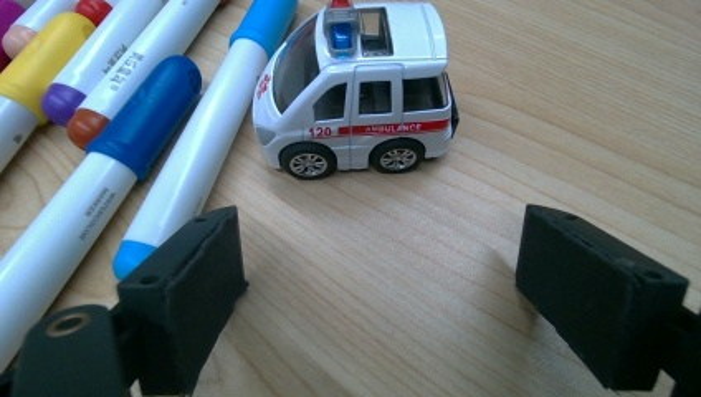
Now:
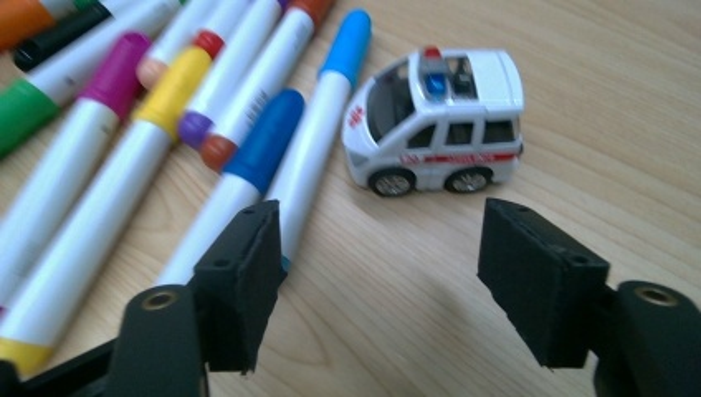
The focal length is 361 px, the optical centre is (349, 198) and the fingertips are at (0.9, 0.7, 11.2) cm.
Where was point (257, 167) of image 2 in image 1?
[132, 144]
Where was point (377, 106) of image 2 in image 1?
[285, 72]
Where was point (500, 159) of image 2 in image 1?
[429, 129]
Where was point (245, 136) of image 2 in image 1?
[120, 109]
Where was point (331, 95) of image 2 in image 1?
[241, 64]
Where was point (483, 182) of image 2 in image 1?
[414, 159]
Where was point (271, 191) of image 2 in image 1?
[159, 173]
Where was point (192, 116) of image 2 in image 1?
[60, 90]
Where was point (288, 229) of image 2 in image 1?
[175, 219]
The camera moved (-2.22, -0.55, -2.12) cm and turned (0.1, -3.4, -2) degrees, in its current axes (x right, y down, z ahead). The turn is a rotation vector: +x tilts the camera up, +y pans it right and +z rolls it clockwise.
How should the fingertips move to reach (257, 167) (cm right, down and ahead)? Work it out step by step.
In image 1: (132, 144)
Lens distortion: small
Corrected for the turn = (132, 144) rotated by (-0.1, 3.4, 2) degrees = (162, 139)
Shift in x = 162 - 257 = -95 px
Pixels from centre = 162 - 349 = -187 px
Depth = (focal length * move right - pixels from centre * move ahead) / shift = (361 * (-2.22) - (-187) * (-2.12)) / (-95) = (-801.42 - 396.44) / (-95) = -1197.86 / (-95) = 12.6 cm
Right of the camera = (x - centre x) * depth / focal length = (257 - 349) * 12.6 / 361 = -3.2 cm
Down from the camera = (y - centre y) * depth / focal length = (167 - 198) * 12.6 / 361 = -1.1 cm
Offset = (right, down, depth) - fingertips = (-3.2, -1.1, 12.6) - (0.9, 0.7, 11.2) = (-4.1, -1.8, 1.4) cm
Between the fingers? no
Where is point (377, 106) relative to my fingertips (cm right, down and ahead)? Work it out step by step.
In image 1: (285, 72)
Lens distortion: small
Corrected for the turn = (285, 72) rotated by (-0.1, 3.4, 2) degrees = (311, 72)
Shift in x = 311 - 377 = -66 px
Pixels from centre = 311 - 349 = -38 px
Depth = (focal length * move right - pixels from centre * move ahead) / shift = (361 * (-2.22) - (-38) * (-2.12)) / (-66) = (-801.42 - 80.56) / (-66) = -881.98 / (-66) = 13.4 cm
Right of the camera = (x - centre x) * depth / focal length = (377 - 349) * 13.4 / 361 = 1.0 cm
Down from the camera = (y - centre y) * depth / focal length = (106 - 198) * 13.4 / 361 = -3.4 cm
Offset = (right, down, depth) - fingertips = (1.0, -3.4, 13.4) - (0.9, 0.7, 11.2) = (0.1, -4.1, 2.2) cm
Between the fingers? no
